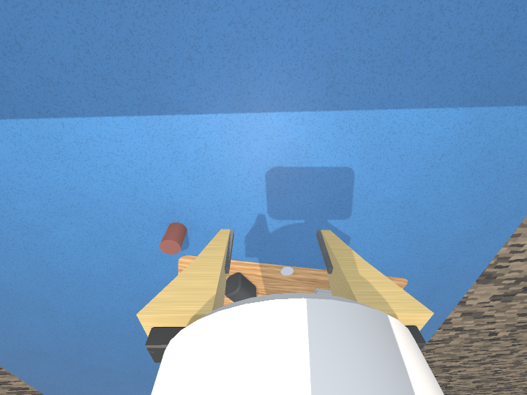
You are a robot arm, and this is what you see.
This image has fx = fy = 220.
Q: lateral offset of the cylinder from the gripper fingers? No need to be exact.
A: Left by 11 centimetres.
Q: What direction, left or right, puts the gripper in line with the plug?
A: Left.
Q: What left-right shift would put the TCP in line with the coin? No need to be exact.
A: Right by 3 centimetres.
